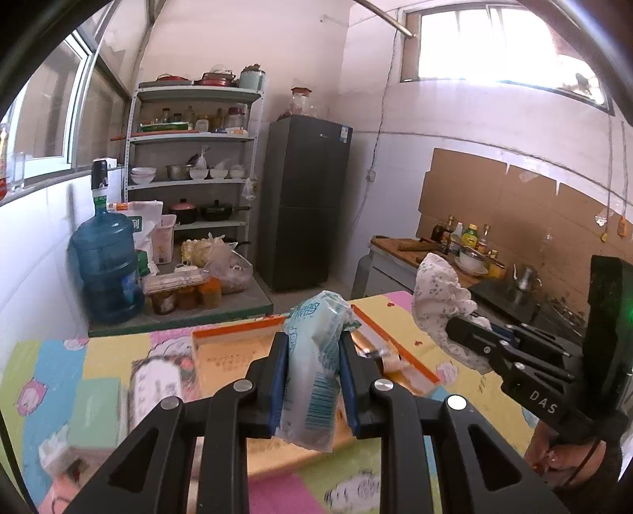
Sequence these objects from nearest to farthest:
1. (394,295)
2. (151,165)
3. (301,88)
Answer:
1. (394,295)
2. (151,165)
3. (301,88)

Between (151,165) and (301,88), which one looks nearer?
(151,165)

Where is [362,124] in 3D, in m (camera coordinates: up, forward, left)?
(1.372, 1.852, -0.435)

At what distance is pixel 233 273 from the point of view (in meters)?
1.005

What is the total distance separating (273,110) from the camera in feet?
6.043

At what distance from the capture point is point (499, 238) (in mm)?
1071

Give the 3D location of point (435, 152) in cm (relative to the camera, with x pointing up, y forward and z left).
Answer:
(83.6, 133.4, -81.8)

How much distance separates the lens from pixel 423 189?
1.489 meters

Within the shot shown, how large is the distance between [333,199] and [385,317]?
5.356 feet

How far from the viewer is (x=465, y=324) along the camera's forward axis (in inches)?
5.84

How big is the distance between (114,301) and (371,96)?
2340mm

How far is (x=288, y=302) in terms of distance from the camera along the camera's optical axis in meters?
2.005

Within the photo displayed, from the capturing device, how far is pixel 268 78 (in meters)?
1.658

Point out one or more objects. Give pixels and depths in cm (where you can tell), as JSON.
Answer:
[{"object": "orange-rimmed tray", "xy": [237, 330], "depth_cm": 35.7}, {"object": "bunched white floral cloth", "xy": [439, 297], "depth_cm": 15.4}, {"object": "pale teal plastic tissue pack", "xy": [317, 356], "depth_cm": 10.0}, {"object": "blue water jug", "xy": [105, 261]}, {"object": "dark fridge", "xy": [305, 198], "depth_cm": 183.6}, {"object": "loaded shelf", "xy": [190, 182], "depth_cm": 149.6}]

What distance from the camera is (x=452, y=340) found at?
0.501 ft

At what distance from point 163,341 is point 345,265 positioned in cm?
207.9

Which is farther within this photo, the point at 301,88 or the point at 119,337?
the point at 301,88

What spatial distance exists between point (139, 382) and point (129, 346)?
0.149 meters
